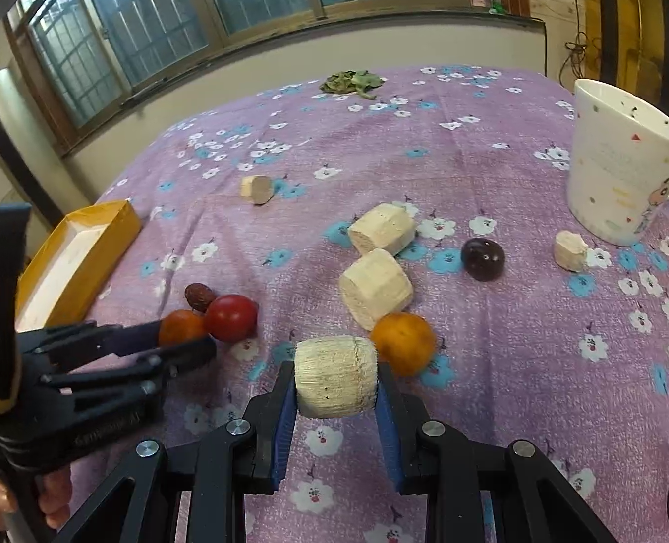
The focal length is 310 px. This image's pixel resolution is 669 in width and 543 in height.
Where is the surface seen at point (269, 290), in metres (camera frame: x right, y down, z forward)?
(-0.044, 0.013, 0.202)

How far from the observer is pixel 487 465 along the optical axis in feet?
0.200

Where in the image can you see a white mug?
(624,158)

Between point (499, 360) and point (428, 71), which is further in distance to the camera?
point (428, 71)

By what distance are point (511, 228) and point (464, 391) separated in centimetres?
12.4

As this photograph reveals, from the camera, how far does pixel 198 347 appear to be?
0.165 m

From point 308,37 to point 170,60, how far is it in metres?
0.848

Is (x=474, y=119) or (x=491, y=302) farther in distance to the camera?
(x=474, y=119)

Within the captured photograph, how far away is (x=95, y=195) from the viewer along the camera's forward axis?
1.632 m

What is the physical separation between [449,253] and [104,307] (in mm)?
322

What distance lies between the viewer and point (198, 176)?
1.229ft

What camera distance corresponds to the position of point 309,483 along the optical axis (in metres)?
0.120

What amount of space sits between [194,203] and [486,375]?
328mm

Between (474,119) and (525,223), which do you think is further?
(474,119)

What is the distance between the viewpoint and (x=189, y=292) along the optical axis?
0.204 meters

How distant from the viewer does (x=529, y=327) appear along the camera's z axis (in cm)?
14.3

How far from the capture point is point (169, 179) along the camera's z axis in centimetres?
40.6

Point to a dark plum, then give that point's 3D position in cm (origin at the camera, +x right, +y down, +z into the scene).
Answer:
(483, 259), at (8.6, -0.8, 16.2)

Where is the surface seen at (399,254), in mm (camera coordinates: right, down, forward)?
(43, -12, 200)
